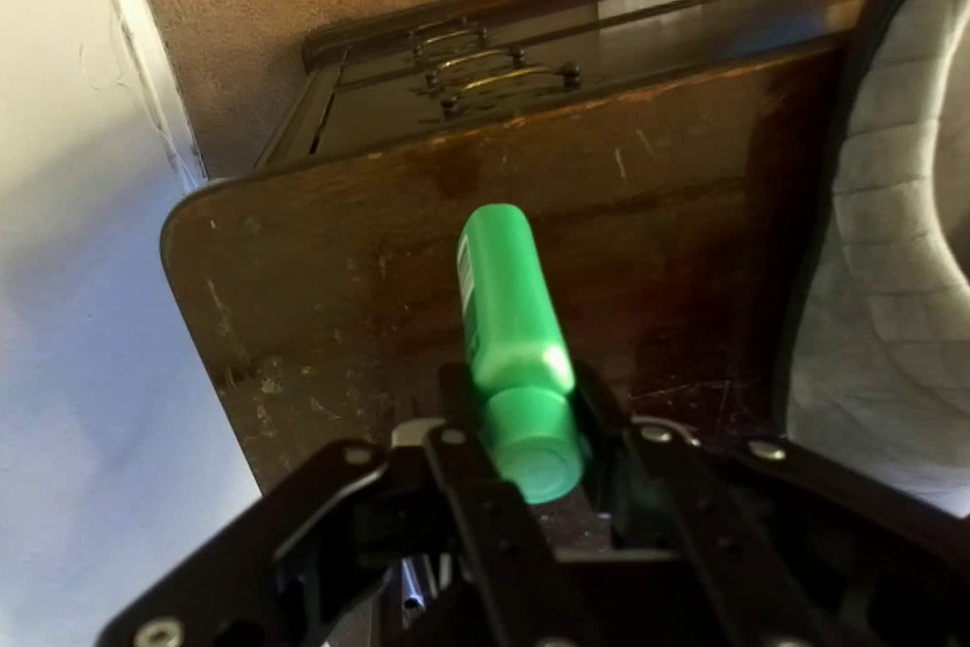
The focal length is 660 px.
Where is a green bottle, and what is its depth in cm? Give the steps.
Position in the image: (515, 342)
Opposite edges: (469, 363), (564, 343)
Span in the image = sqrt((564 - 469)^2 + (363 - 343)^2) = 97 px
Actual span: about 2.3 cm
Distance = focal length * actual span / span in the image = 660 * 2.3 / 97 = 15.6 cm
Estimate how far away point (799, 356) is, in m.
0.28
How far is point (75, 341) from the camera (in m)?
0.62
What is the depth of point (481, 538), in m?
0.09
